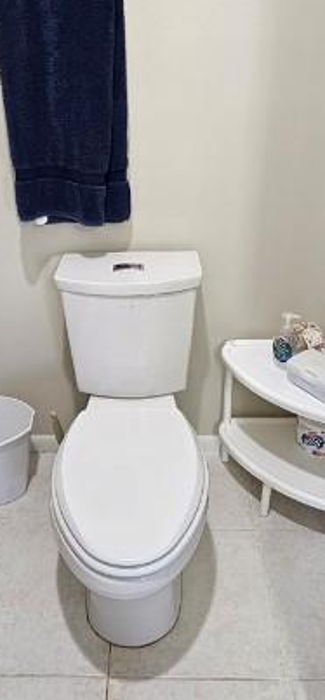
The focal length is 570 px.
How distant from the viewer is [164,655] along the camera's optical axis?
1360 millimetres

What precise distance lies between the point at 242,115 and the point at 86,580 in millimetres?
1098

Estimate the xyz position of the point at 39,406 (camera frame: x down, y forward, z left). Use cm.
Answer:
(17, 185, 40)

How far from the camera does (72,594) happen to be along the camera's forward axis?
1.49m

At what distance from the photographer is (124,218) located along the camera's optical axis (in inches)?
57.3

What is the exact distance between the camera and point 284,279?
1.62 metres

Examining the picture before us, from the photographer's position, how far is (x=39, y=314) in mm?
1664

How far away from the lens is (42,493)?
1788 millimetres

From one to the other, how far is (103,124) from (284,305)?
0.73m

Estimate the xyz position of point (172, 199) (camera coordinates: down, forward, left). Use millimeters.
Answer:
(-403, 1485, -27)

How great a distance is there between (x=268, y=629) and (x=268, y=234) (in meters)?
0.97

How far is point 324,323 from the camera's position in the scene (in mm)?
1683

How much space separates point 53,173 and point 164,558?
91cm

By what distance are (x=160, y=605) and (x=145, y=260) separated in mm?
813

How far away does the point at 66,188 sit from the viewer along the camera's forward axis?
1.40 m

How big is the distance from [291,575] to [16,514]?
2.56 ft

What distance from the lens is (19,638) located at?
4.58 feet

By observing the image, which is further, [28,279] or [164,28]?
[28,279]

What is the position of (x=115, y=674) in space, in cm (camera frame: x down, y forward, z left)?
(70, 132, 10)

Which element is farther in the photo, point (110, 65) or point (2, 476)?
point (2, 476)
